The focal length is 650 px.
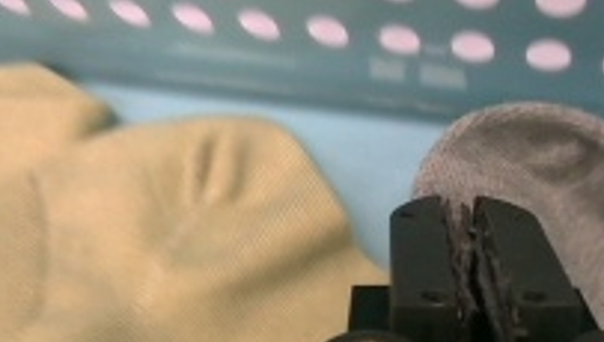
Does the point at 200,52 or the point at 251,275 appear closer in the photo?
the point at 251,275

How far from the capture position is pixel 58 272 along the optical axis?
0.397 ft

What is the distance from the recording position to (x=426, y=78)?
138mm

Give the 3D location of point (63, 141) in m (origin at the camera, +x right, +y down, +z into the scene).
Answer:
(-0.051, -0.006, 0.151)

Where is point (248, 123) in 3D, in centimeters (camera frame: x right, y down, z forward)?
(-1.1, -1.0, 14.6)

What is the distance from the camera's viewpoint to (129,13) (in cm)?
14.9

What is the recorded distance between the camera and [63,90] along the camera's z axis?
0.525ft

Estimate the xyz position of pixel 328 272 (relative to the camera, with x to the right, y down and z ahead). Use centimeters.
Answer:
(0.5, 1.9, 12.3)

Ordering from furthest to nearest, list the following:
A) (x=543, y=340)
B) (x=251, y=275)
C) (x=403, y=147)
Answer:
(x=403, y=147) > (x=251, y=275) > (x=543, y=340)

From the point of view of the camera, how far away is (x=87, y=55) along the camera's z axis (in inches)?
6.54

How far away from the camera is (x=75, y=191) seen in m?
0.14

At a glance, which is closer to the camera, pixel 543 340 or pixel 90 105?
pixel 543 340

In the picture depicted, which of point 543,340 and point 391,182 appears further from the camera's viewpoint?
point 391,182

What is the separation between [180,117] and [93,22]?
0.098ft

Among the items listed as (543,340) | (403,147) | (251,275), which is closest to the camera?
(543,340)

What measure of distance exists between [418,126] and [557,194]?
0.137 feet

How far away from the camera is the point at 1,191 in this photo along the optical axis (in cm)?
14.6

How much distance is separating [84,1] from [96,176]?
0.129 feet

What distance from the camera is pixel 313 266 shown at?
4.83 inches

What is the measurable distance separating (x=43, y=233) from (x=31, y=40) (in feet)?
0.20

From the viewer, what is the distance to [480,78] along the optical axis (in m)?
0.12

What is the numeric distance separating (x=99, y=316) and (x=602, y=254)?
86mm

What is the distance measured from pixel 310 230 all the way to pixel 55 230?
0.05 metres
